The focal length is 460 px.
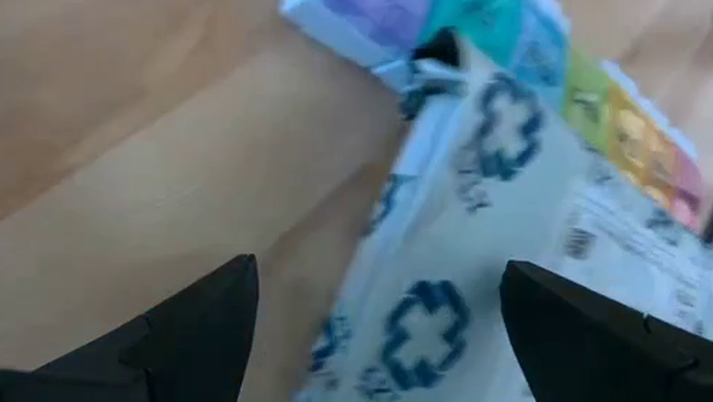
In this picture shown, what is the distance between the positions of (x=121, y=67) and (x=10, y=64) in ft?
0.070

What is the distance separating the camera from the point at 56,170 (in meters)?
0.096

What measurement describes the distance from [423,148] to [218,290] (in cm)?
5.2

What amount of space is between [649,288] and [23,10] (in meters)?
0.188

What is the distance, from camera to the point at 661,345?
67 mm

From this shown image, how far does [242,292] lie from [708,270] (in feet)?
0.585

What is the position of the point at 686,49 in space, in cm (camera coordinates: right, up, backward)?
(20.0, 9.2, -28.4)

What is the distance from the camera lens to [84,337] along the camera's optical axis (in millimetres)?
101

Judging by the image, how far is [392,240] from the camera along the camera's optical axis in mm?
97

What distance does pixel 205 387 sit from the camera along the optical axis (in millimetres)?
74

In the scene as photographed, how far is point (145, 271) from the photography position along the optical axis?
0.108m

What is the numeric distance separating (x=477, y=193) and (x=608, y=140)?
0.109 metres

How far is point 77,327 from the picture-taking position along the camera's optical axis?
0.100m

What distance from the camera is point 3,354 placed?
9.2 cm

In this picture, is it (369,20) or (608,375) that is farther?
(369,20)

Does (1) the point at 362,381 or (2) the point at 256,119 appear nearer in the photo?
(1) the point at 362,381

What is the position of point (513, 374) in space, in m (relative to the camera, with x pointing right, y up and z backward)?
(0.041, -0.045, -0.122)

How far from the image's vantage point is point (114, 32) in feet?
0.335

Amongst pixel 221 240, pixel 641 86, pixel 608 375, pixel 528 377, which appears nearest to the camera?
pixel 608 375

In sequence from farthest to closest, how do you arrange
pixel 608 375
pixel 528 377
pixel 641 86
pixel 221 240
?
pixel 641 86 > pixel 221 240 > pixel 528 377 > pixel 608 375

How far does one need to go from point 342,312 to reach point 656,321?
5.8 cm

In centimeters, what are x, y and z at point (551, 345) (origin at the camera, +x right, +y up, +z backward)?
(3.6, -2.7, -8.7)
